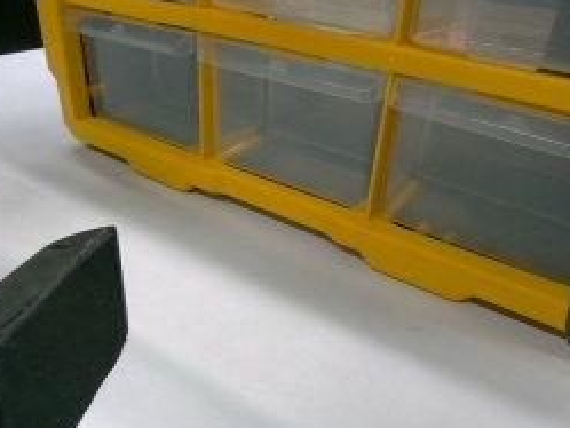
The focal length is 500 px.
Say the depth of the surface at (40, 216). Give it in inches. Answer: 12 in, roughly.
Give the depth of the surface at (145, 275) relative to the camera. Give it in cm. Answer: Close to 26 cm.
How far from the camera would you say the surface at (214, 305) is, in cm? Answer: 25 cm.
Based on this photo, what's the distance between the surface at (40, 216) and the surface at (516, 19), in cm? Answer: Approximately 28 cm.
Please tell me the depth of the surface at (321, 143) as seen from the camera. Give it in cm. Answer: Estimated at 28 cm.
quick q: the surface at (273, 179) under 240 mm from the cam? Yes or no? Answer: No.
